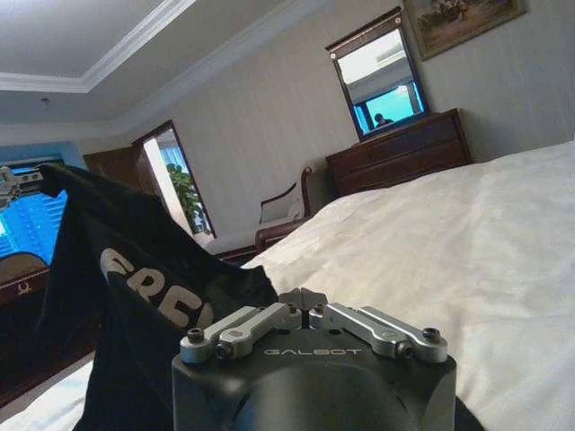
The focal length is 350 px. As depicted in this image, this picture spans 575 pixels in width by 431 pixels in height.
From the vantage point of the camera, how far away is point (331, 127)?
3.54m

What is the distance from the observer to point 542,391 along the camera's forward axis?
25.3cm

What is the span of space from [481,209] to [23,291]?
3.11m

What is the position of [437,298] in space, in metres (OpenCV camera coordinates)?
(0.197, 0.103, 0.448)

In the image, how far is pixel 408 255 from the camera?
608 millimetres

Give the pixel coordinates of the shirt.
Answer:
(135, 287)

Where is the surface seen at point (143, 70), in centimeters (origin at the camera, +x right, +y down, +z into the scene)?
(-149.5, -158.1, 372.6)

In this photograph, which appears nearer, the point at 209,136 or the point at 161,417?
the point at 161,417

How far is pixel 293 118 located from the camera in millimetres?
3720

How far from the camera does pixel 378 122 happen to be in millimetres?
3301

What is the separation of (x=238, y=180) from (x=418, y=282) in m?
3.86

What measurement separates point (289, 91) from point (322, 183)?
1107 millimetres

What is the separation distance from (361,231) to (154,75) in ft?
12.69

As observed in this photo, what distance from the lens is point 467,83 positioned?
2.90 meters

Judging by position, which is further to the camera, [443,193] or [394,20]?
[394,20]

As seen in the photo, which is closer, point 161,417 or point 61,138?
point 161,417

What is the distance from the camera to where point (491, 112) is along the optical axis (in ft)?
9.44

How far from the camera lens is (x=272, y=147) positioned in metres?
3.93
